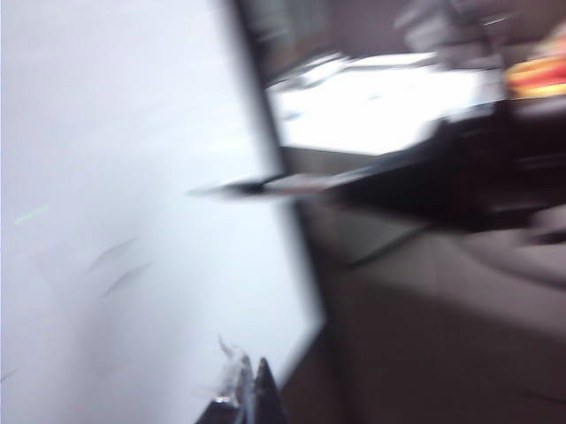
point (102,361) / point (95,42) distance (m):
0.248
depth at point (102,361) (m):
0.329
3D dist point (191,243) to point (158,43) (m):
0.182
